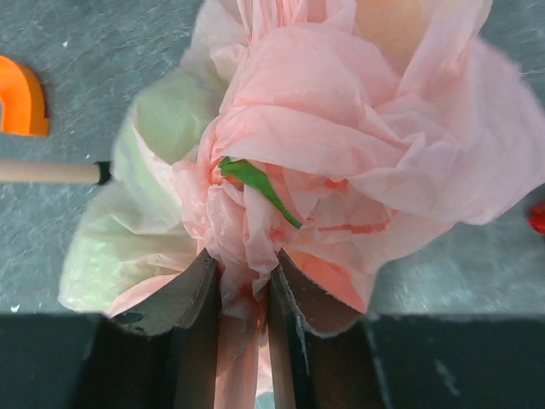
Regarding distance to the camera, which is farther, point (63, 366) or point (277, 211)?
point (277, 211)

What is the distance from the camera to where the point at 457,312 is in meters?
0.22

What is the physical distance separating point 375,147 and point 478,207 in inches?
2.23

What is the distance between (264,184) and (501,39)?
6.81 inches

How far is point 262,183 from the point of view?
0.13 meters

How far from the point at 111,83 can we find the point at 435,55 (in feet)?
0.75

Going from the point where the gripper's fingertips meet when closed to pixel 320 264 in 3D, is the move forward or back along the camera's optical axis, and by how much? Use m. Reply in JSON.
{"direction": "forward", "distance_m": 0.020}

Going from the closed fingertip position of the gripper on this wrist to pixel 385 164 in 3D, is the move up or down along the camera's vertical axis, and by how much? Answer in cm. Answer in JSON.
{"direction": "up", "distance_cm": 3.3}

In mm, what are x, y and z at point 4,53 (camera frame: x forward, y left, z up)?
(308, 237, 134)

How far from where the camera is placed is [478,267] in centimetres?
21.4

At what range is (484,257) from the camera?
21.3cm

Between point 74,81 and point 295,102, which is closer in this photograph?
point 295,102

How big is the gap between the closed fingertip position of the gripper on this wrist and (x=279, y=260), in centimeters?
3.4

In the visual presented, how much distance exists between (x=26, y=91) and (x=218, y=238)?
0.26 meters

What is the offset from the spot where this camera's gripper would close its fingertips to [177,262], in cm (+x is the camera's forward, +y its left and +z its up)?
(1.5, 3.1, -0.9)

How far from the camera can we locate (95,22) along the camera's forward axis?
0.28 meters

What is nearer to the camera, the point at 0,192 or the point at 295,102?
the point at 295,102

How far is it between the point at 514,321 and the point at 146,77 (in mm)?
283

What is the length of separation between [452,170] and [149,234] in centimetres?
13.5

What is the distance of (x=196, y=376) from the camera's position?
6.5 cm

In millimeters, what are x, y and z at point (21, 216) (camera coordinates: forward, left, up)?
(303, 218, -11)

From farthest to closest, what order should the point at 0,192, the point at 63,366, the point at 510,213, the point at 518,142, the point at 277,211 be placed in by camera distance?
the point at 0,192, the point at 510,213, the point at 518,142, the point at 277,211, the point at 63,366

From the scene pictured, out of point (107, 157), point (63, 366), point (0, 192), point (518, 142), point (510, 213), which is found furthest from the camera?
point (0, 192)

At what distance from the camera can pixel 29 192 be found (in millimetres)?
301

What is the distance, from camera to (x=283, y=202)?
137mm

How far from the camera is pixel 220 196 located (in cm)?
12.6

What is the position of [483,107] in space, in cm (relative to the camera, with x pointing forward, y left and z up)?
(16.3, -9.0, 4.1)
